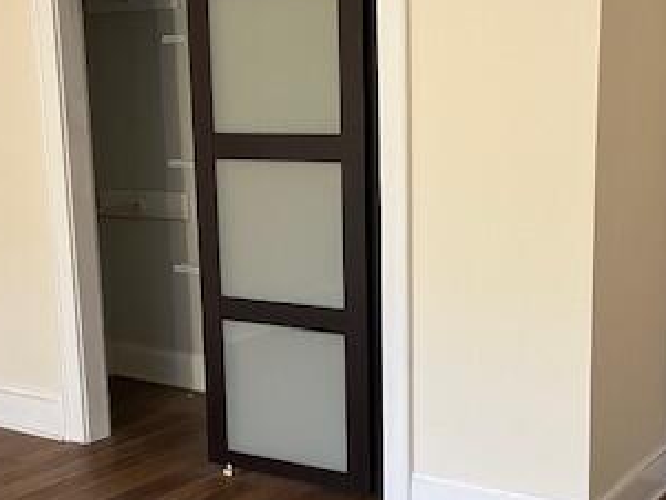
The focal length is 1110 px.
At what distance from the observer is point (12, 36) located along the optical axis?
496 centimetres

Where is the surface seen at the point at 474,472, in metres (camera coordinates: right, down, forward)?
(0.49, 0.77, 3.81)

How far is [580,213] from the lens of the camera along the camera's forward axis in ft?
11.4

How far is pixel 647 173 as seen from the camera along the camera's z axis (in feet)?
12.6

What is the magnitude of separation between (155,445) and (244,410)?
632 mm

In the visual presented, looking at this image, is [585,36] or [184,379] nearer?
[585,36]

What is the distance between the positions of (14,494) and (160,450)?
2.33 ft

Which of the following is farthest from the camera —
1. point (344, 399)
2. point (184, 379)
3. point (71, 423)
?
point (184, 379)

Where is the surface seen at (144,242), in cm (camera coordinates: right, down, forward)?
(-101, -4, 608)

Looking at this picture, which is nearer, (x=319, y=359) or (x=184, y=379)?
(x=319, y=359)

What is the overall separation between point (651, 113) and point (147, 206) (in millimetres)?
3014

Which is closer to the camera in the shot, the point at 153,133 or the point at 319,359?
the point at 319,359

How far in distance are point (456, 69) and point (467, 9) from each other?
0.63 ft

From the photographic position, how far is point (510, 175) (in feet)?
11.8

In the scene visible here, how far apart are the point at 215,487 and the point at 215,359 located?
0.52 metres

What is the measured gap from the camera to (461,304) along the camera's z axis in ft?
12.4

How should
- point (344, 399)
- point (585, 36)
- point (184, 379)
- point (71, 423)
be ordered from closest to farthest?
point (585, 36), point (344, 399), point (71, 423), point (184, 379)

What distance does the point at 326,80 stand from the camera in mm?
4077

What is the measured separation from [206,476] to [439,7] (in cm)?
208

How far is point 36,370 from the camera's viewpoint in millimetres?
5145

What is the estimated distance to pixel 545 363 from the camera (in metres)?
3.60

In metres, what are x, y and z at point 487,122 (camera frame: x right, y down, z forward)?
(0.50, -0.41, 3.63)

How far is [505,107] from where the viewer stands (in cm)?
359
